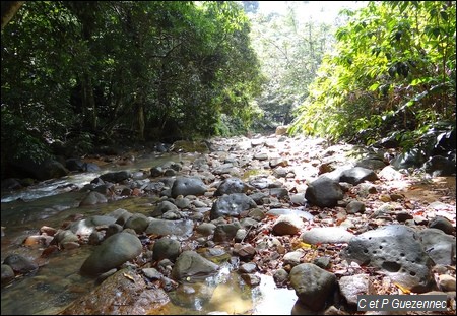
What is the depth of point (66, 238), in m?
3.355
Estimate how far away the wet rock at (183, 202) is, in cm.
462.1
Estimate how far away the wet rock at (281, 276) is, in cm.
244.1
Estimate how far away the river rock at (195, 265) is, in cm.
268.0
